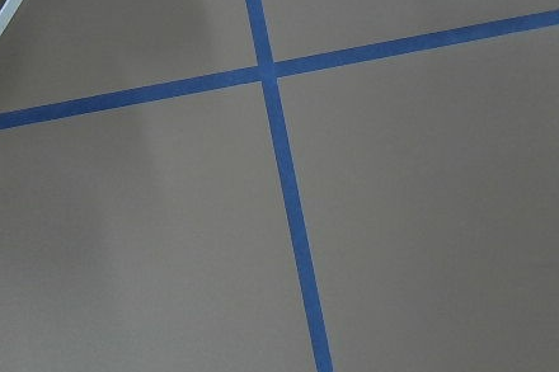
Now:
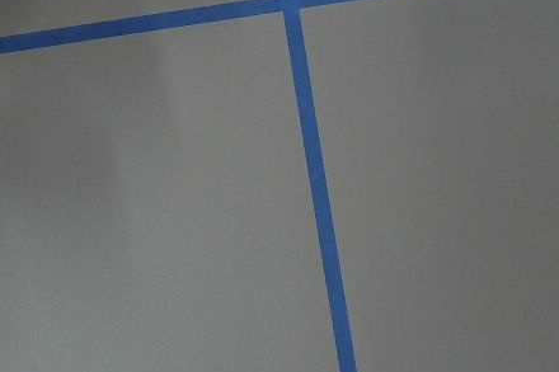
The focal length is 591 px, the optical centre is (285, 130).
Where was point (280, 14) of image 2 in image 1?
[258, 84]
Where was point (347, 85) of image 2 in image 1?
[325, 150]
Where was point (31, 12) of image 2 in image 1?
[20, 90]
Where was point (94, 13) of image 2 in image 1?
[80, 89]
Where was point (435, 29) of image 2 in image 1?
[407, 93]
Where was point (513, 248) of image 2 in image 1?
[492, 302]
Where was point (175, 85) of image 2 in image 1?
[160, 155]
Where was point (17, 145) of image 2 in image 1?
[9, 218]
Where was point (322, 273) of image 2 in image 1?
[307, 333]
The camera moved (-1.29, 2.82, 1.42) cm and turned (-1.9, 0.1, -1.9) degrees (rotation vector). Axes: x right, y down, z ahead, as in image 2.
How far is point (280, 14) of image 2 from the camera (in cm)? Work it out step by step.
In image 1: (258, 84)
Lens distortion: small
With the camera's turn undone = (258, 84) rotated by (1.9, -0.1, 1.9) degrees = (259, 63)
Shift in y = 63 - 14 = 49 px
Pixels from centre = 63 - 130 = -67 px
Depth = (focal length × move down - pixels from centre × move ahead) / shift = (591 × 2.82 - (-67) × 1.42) / 49 = (1666.62 - (-95.14)) / 49 = 1761.76 / 49 = 36.0 cm
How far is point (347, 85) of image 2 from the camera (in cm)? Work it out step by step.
In image 1: (325, 150)
Lens distortion: small
With the camera's turn undone = (325, 150) rotated by (1.9, -0.1, 1.9) degrees = (324, 132)
Shift in y = 132 - 85 = 47 px
Pixels from centre = 132 - 130 = 2 px
Depth = (focal length × move down - pixels from centre × move ahead) / shift = (591 × 2.82 - 2 × 1.42) / 47 = (1666.62 - 2.84) / 47 = 1663.78 / 47 = 35.4 cm
